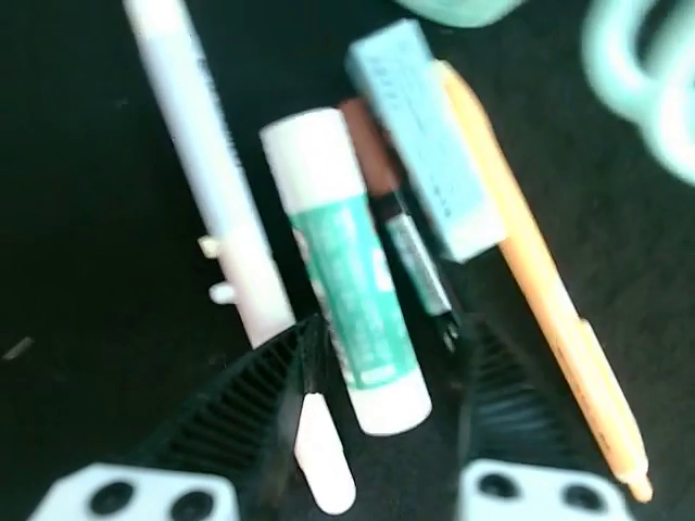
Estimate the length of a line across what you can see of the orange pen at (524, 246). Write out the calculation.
True span ≈ 16.2 cm
Edge pixels: (435, 66), (650, 498)
Span in the image = √((650 - 435)² + (498 - 66)²) = 483 px
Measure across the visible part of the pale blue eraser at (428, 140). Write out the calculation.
True span ≈ 6.8 cm
Edge pixels: (375, 32), (483, 250)
Span in the image = √((483 - 375)² + (250 - 32)²) = 243 px
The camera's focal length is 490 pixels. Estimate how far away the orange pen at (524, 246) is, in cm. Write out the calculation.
Distance = focal length × true span / span in the image = 490 × 16.2 / 483 = 16.4 cm
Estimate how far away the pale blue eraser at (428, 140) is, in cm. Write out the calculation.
Distance = focal length × true span / span in the image = 490 × 6.8 / 243 = 13.7 cm
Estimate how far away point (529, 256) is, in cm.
15.1
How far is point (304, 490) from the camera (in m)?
0.153
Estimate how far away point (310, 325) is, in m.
0.137
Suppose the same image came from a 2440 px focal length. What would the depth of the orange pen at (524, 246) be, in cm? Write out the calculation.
Distance = focal length × true span / span in the image = 2440 × 16.2 / 483 = 81.8 cm
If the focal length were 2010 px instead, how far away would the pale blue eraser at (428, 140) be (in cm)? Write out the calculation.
Distance = focal length × true span / span in the image = 2010 × 6.8 / 243 = 56.2 cm
